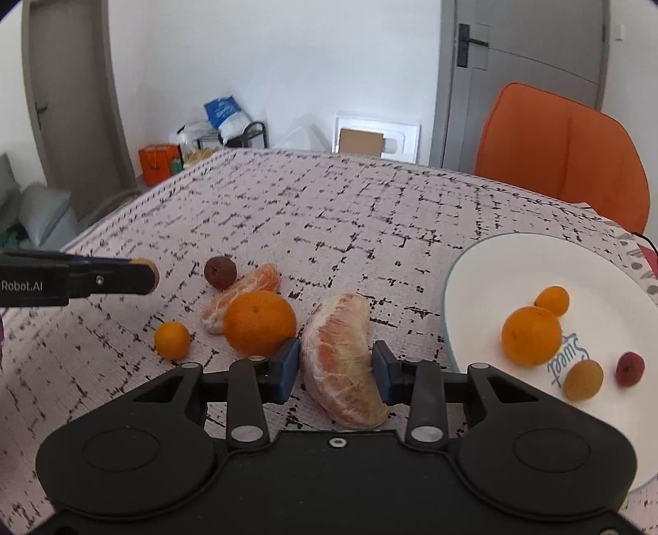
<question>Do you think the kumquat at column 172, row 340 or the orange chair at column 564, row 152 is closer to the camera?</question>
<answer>The kumquat.</answer>
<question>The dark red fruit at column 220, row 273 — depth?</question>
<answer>Somewhere near 21.4cm.</answer>
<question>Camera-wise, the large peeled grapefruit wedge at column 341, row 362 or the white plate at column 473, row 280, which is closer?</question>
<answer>I'd say the large peeled grapefruit wedge.</answer>
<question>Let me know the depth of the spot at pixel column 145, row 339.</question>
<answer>Maybe 18.5cm.</answer>
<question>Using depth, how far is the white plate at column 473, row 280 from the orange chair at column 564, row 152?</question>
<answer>Roughly 61.2cm.</answer>
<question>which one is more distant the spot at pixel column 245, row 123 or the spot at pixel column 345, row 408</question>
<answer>It's the spot at pixel column 245, row 123.</answer>
